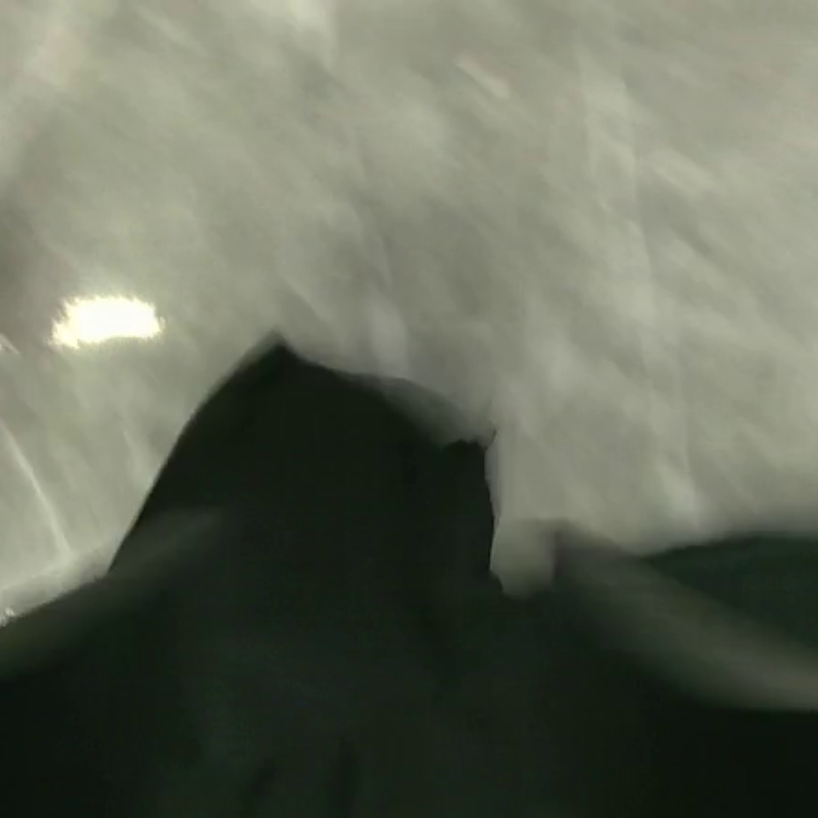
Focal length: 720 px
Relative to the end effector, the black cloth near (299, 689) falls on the left.
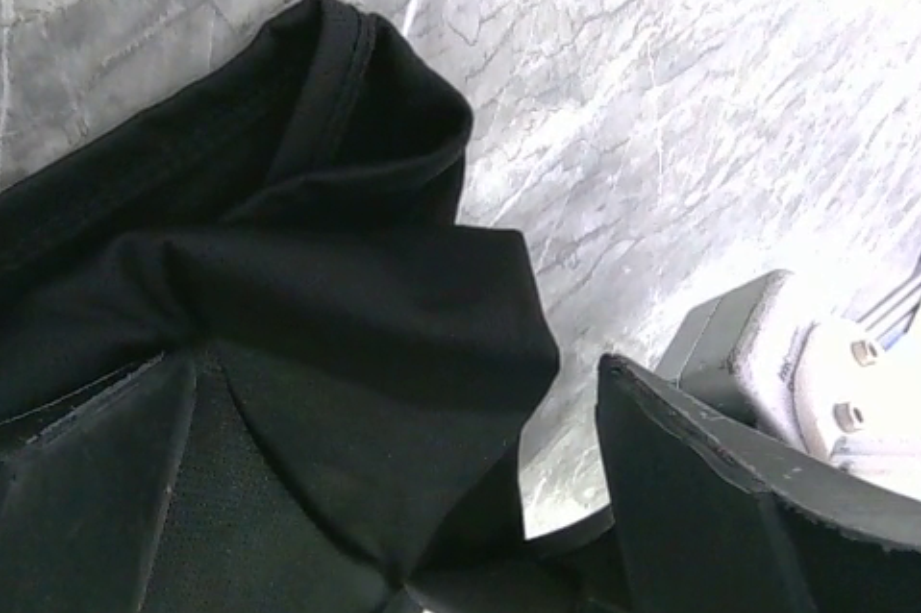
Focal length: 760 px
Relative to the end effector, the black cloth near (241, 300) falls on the left.
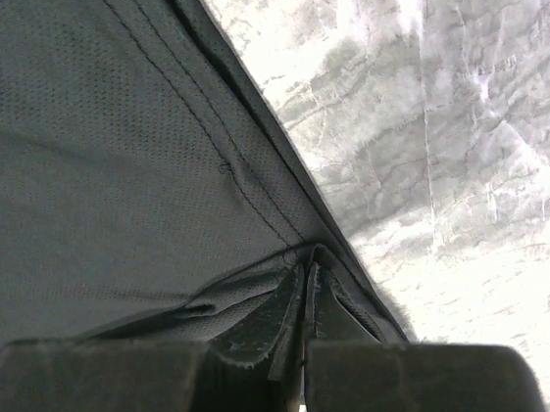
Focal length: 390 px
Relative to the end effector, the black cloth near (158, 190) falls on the left.
